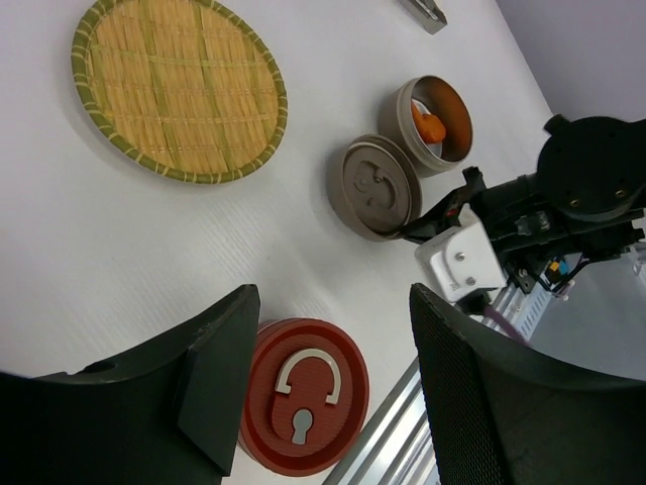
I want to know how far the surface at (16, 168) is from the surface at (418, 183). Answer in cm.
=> 37.0 centimetres
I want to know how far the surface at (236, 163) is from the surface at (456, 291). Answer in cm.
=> 21.4 centimetres
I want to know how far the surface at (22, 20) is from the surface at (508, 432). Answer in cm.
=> 39.7 centimetres
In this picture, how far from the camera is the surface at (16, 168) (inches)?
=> 10.8 inches
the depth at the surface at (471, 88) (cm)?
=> 60.3 centimetres
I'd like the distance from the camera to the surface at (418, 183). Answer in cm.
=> 45.4 centimetres
